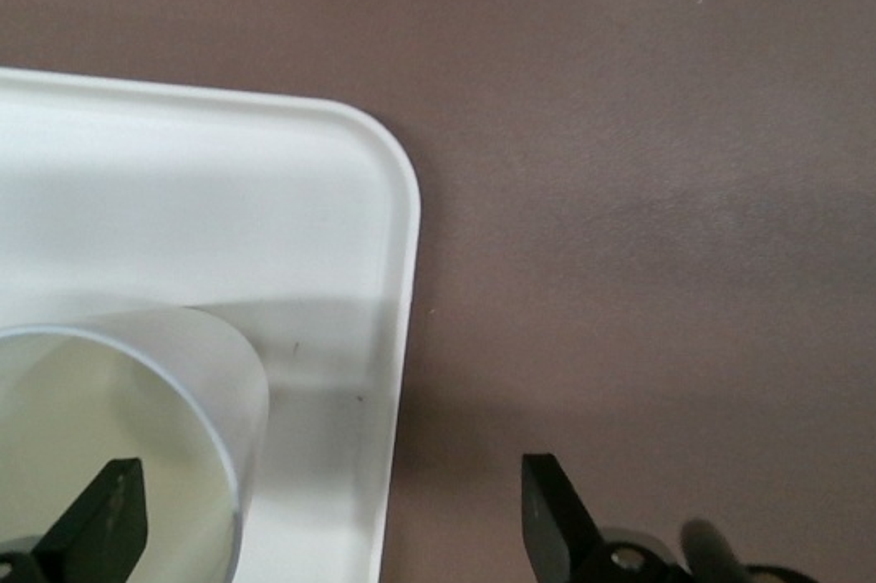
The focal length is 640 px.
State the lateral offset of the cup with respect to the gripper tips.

85 mm to the left.

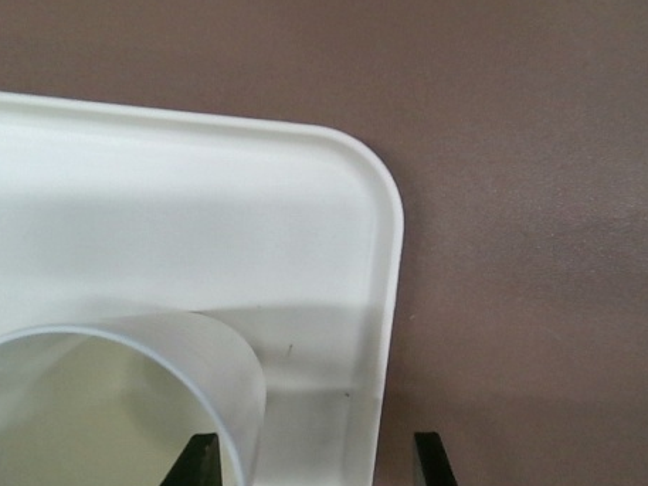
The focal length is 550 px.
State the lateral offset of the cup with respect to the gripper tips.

79 mm to the left.

